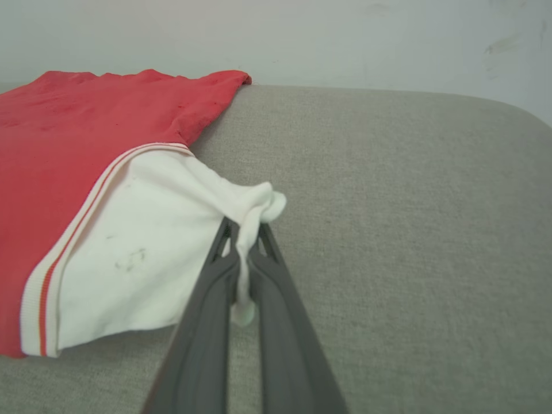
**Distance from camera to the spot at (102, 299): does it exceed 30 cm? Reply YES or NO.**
NO

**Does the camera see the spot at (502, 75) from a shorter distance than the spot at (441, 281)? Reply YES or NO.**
NO

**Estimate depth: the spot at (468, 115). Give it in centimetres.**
Around 34.2 cm

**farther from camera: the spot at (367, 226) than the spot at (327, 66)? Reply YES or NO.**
NO

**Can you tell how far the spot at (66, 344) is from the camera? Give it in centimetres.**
Around 12.7 cm

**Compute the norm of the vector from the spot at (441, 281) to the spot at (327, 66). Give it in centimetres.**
Around 45.4 cm

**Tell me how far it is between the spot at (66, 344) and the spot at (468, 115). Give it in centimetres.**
Around 42.5 cm

